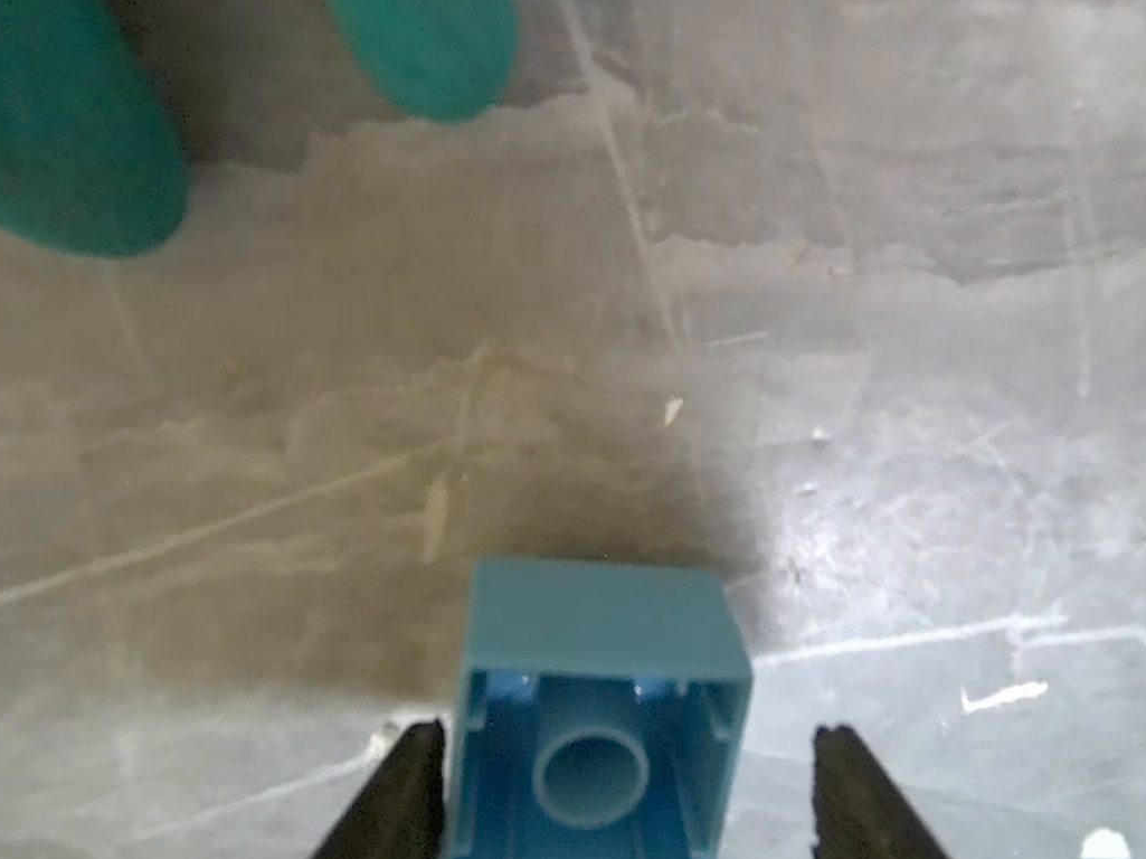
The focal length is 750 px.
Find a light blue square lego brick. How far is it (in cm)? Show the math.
Position in the image: (607, 669)
Endpoints: (457, 728), (737, 747)
Span in pixels = sqrt((737 - 457)^2 + (747 - 728)^2) = 281 px
Physical span ≈ 3.1 cm
Distance = focal length * physical span / span in pixels = 750 * 3.1 / 281 = 8.3 cm
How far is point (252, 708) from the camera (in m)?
0.101
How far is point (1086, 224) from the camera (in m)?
0.096
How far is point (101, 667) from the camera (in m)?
0.097
